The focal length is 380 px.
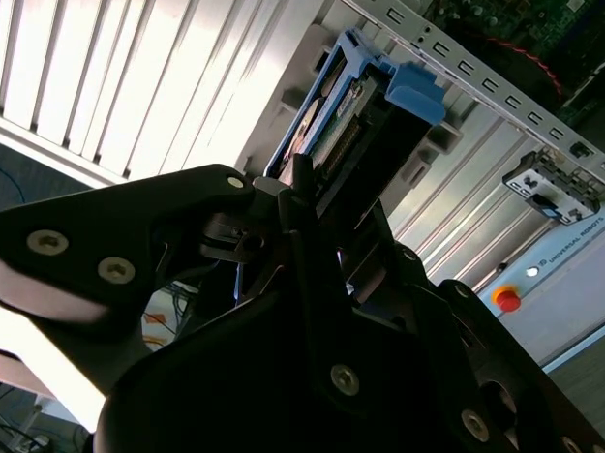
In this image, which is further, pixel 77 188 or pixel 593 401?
pixel 593 401

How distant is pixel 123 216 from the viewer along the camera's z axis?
0.083m

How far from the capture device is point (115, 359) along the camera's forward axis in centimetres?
6.9

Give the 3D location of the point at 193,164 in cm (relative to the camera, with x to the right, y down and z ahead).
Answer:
(-14.0, -8.0, 48.9)

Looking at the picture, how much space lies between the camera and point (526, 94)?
27.5 centimetres

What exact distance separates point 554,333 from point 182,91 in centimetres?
63.9

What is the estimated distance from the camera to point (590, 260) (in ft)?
1.653

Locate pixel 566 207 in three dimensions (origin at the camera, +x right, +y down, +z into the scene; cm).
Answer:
(24.8, -1.8, 35.4)

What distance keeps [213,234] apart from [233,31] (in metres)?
0.368

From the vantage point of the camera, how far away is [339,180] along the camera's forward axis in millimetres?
137

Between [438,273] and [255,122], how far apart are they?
0.339 m

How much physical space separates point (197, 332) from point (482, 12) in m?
0.425

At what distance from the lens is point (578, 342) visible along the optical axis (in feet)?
1.993

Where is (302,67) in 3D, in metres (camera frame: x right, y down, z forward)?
(0.000, -0.174, 0.416)

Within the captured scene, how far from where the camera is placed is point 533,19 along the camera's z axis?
372mm

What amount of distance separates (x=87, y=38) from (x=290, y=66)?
22.4cm

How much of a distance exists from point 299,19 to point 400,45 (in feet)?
0.361

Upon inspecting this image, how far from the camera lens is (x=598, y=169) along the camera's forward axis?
0.955ft

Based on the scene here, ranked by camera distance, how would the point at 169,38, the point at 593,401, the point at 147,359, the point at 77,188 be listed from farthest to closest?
the point at 593,401
the point at 77,188
the point at 169,38
the point at 147,359

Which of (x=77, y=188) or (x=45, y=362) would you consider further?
(x=77, y=188)

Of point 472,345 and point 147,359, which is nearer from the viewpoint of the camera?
point 147,359

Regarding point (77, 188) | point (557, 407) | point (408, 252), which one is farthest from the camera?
point (77, 188)

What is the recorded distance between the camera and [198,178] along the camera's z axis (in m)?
0.105
